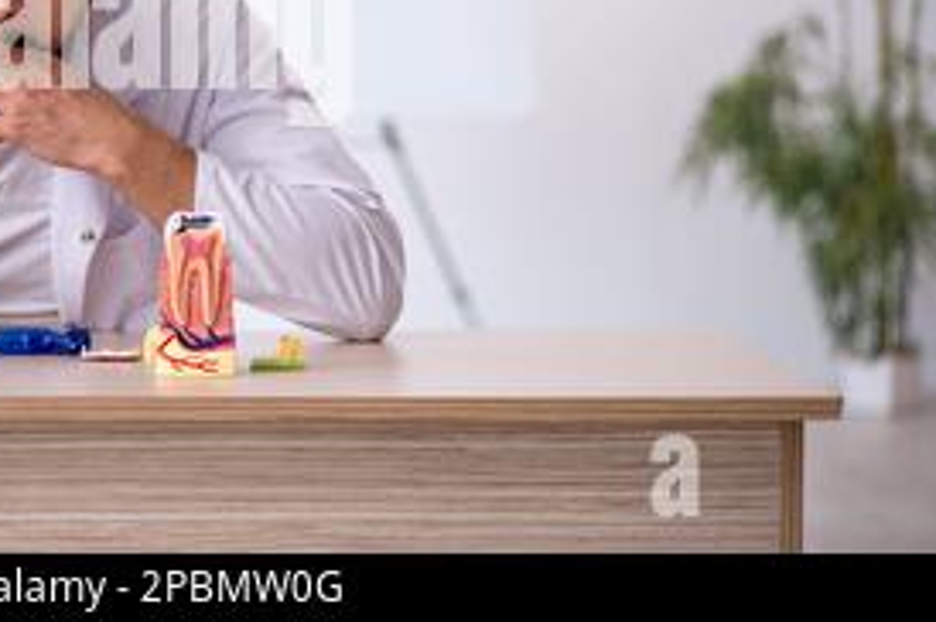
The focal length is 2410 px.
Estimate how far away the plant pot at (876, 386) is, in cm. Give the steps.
Edges: (840, 386), (925, 386)
Physical span ≈ 21.4 cm
Span in pixels = 925 - 840 = 85 px
Distance from the camera = focal length × physical span / span in pixels = 2410 × 21.4 / 85 = 606.8 cm
